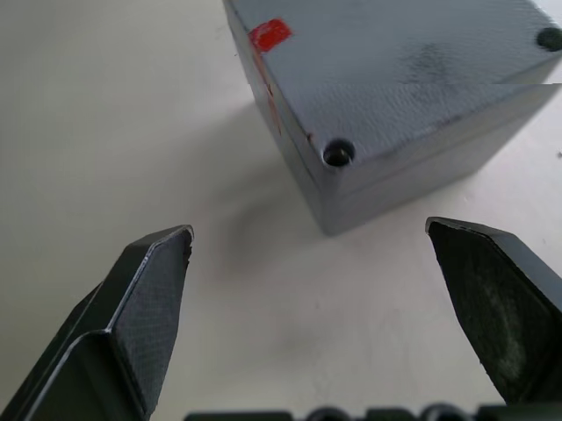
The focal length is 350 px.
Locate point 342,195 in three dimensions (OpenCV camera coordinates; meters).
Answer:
(0.017, -0.003, 0.092)

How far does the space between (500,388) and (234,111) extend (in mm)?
133

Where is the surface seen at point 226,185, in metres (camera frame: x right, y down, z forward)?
(-0.022, -0.009, 0.139)

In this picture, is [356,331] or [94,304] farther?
[356,331]

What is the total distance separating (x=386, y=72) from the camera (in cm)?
8.5

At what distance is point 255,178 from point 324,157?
63 millimetres

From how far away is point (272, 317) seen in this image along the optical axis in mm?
118

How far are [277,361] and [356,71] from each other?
9.2cm

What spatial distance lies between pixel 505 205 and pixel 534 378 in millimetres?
79

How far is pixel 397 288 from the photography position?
0.384 ft

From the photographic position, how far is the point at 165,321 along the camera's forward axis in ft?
0.26

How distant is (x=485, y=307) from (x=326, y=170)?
47 mm

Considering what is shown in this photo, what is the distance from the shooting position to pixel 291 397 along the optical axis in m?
0.11

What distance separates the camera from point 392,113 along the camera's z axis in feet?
0.27

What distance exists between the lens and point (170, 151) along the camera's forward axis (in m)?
0.15

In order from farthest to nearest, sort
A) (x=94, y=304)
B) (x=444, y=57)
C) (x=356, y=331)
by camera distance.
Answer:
(x=356, y=331), (x=444, y=57), (x=94, y=304)

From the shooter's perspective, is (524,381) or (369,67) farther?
(369,67)

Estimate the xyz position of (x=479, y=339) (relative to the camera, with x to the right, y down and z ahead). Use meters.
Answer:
(0.046, 0.031, 0.078)

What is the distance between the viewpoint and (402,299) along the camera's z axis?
11.5 centimetres

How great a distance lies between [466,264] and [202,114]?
0.12 m

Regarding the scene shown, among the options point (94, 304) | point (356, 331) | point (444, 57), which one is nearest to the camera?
point (94, 304)

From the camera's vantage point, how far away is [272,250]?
0.13m

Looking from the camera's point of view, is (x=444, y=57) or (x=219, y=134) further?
(x=219, y=134)
